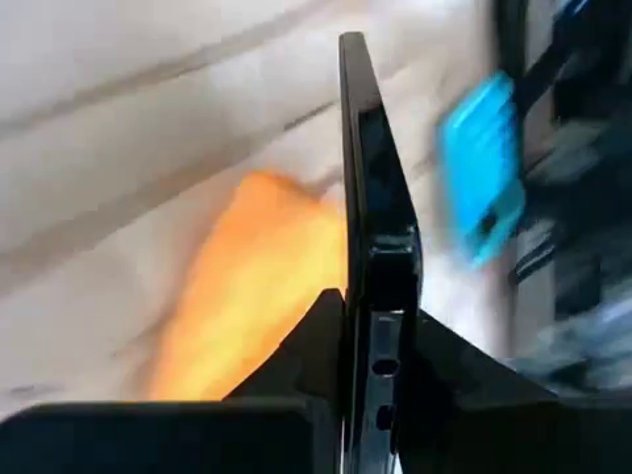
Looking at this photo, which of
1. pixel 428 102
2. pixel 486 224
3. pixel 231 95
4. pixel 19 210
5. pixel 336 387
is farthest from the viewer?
pixel 486 224

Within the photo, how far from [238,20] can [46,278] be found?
0.133 meters

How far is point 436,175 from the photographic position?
377 mm

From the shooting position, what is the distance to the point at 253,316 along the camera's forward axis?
0.728 ft

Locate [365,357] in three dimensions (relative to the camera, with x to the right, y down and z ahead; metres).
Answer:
(0.008, 0.021, 0.072)

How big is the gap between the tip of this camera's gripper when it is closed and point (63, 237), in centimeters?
11.2

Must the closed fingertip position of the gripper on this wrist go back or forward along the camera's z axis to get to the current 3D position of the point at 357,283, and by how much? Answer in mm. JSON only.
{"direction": "back", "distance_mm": 39}

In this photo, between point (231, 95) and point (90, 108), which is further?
point (231, 95)

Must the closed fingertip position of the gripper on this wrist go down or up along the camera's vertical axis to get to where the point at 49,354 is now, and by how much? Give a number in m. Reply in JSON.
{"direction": "down", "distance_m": 0.024}

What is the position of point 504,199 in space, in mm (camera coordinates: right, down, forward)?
(207, -41, 458)

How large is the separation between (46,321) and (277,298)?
4.34 inches

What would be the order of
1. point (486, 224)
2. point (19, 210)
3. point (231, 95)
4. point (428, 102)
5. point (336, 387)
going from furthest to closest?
point (486, 224) → point (428, 102) → point (231, 95) → point (19, 210) → point (336, 387)

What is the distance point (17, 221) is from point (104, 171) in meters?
0.033

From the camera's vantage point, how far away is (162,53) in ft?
0.548

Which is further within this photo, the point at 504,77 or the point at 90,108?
the point at 504,77

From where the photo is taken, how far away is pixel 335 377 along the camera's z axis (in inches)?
2.49

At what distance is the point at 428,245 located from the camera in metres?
0.391

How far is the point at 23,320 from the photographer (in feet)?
0.478

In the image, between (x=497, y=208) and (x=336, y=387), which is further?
(x=497, y=208)

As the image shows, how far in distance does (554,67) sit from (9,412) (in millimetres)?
488

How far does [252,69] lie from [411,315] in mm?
167

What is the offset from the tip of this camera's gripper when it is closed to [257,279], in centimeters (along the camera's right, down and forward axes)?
(-4.3, 0.3, 11.1)

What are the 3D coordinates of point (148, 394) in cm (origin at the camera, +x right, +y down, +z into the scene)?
(-7.4, 7.0, 18.9)

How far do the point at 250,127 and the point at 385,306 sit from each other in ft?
0.519

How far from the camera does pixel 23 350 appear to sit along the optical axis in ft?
0.484

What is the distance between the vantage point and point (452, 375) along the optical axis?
0.204 feet

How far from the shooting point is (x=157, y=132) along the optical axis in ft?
0.562
